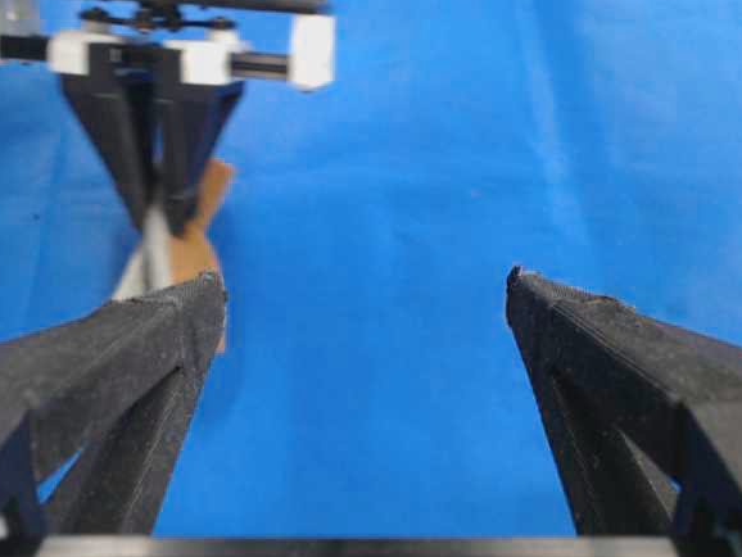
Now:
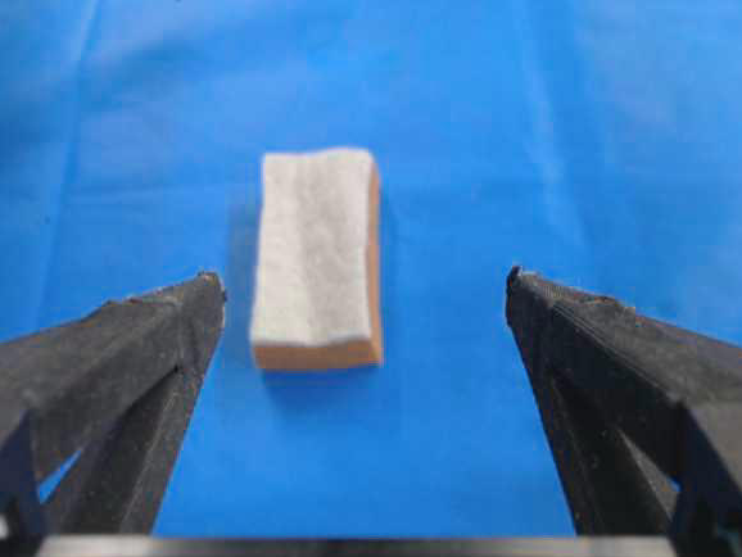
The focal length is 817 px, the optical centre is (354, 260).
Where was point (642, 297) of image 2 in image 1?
[647, 296]
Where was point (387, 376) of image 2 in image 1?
[385, 376]
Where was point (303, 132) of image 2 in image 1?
[299, 129]
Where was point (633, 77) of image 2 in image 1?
[637, 72]
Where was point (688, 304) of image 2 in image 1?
[695, 304]
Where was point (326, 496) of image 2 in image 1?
[321, 501]
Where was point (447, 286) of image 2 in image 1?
[446, 286]
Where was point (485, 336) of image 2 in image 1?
[486, 337]
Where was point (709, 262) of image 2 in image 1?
[716, 260]
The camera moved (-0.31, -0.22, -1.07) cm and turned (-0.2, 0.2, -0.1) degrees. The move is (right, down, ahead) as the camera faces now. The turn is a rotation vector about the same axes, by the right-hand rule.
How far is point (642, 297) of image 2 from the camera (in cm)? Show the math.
Same point in image 1: (647, 296)
Lens distortion: small
With the camera's turn undone = (647, 296) rotated by (0.2, -0.2, 0.1) degrees = (644, 294)
Parallax in y = 294 - 297 = -3 px, too small to triangulate
Depth by eye ≈ 38.0 cm
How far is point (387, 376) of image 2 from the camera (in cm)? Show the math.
Same point in image 1: (385, 376)
Lens distortion: small
With the camera's turn undone = (385, 376) rotated by (0.2, -0.2, 0.1) degrees = (382, 373)
Parallax in x = 382 - 387 = -5 px, too small to triangulate
Depth by eye ≈ 37.3 cm
